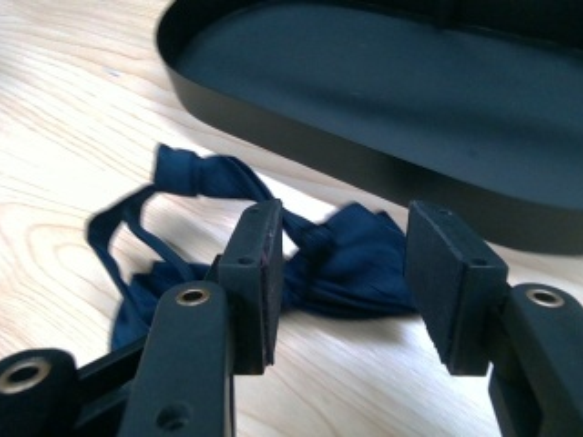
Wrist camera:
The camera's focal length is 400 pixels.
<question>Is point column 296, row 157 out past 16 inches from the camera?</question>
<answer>no</answer>
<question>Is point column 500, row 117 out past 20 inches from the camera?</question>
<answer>no</answer>
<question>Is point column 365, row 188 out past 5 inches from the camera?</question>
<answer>yes</answer>
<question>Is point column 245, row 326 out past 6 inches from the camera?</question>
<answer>no</answer>
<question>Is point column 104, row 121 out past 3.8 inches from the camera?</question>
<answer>yes</answer>
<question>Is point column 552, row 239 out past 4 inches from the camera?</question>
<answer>yes</answer>
